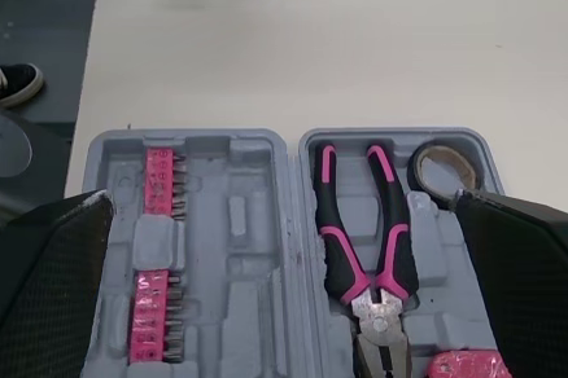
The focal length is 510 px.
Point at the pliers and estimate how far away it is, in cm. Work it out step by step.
Location: (374, 299)
Edges: (324, 286), (417, 275)
Size in pixels = √((417 - 324)² + (286 - 275)²) = 94 px
True size ≈ 4.5 cm
Depth = focal length · true size / size in pixels = 510 · 4.5 / 94 = 24.4 cm
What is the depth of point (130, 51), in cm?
34.3
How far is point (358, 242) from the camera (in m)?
0.269
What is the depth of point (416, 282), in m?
0.245
